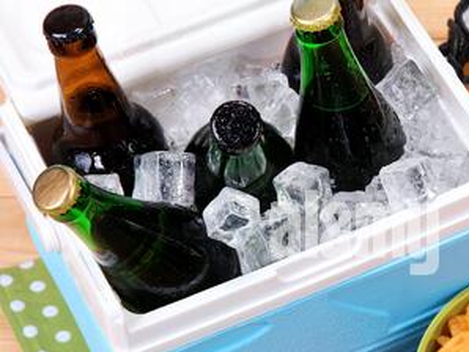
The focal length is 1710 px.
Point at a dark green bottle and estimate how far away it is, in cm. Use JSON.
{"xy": [137, 241], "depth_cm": 103.5}
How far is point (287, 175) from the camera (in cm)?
107.2
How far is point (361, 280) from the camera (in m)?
1.068
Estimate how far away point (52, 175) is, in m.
0.959
